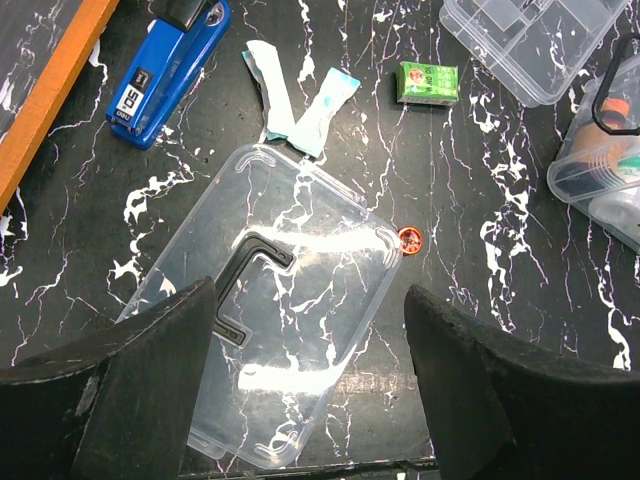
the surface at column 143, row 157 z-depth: 315 mm.
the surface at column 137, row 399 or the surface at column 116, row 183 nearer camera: The surface at column 137, row 399.
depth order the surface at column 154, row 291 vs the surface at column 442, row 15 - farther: The surface at column 442, row 15.
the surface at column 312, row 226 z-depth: 340 mm.
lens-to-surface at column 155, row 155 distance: 317 mm.
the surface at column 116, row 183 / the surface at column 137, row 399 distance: 264 mm.
